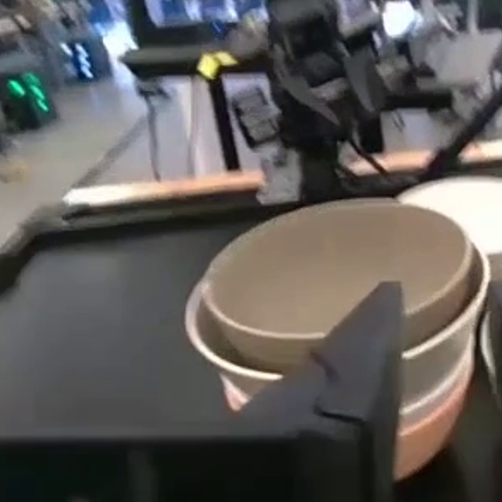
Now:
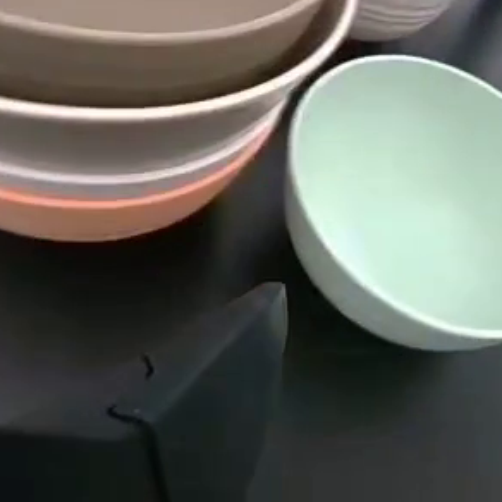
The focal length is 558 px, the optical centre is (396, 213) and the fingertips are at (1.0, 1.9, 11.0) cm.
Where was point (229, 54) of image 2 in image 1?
[425, 318]
